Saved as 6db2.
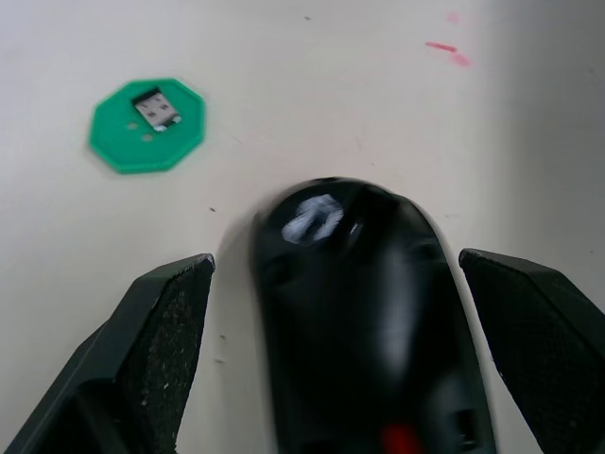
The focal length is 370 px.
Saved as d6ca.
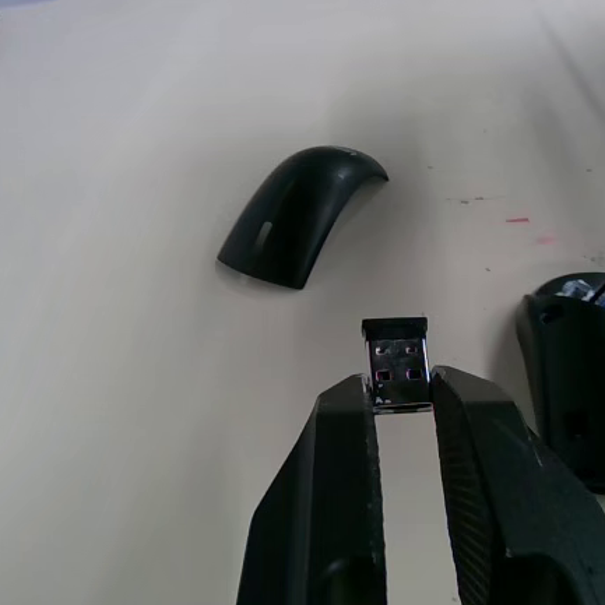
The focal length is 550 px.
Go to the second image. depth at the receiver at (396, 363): 10.9 cm
